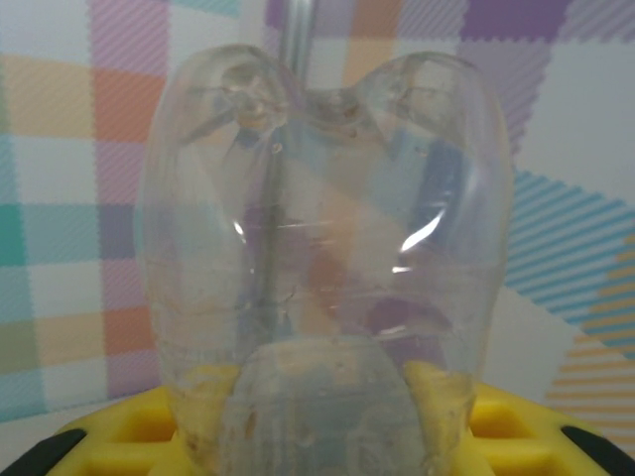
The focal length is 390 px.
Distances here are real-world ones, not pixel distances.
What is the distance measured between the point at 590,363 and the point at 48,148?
591 millimetres

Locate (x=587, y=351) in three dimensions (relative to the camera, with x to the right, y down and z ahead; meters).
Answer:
(0.182, 0.074, 0.255)

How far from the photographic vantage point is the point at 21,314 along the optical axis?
0.544 m

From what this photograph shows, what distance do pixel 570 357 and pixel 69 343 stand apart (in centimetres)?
64.6

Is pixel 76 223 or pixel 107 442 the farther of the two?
pixel 76 223

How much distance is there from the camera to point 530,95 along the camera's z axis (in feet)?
0.919

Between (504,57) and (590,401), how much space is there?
0.253 metres

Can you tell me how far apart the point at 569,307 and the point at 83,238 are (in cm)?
57.1

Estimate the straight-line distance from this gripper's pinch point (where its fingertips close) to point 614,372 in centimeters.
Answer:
24.5

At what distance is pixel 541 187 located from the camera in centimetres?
27.6

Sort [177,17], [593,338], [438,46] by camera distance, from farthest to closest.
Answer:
[177,17]
[438,46]
[593,338]

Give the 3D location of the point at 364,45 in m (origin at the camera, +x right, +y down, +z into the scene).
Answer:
(0.059, -0.222, 0.444)

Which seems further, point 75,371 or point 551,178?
point 75,371

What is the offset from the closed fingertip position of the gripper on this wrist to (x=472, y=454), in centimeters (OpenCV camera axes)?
(2.2, -0.4, -3.7)

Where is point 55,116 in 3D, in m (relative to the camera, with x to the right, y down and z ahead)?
(-0.313, -0.149, 0.469)

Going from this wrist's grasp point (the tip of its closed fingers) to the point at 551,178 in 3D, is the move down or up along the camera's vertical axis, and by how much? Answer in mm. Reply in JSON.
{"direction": "up", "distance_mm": 77}

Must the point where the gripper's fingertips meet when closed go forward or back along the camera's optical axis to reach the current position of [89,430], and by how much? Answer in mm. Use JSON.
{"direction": "back", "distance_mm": 30}

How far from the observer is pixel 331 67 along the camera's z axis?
0.503 metres

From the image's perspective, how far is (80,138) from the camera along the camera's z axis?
19.34 inches

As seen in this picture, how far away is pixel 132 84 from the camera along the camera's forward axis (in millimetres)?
494

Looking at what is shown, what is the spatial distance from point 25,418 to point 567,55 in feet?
2.631

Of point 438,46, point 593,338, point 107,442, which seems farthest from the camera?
point 438,46

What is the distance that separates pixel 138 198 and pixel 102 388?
1.117 feet

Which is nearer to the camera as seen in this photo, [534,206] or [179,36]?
[534,206]

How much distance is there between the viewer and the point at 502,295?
1.006ft

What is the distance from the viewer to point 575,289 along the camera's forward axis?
0.852ft

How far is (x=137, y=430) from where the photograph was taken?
2.60 inches
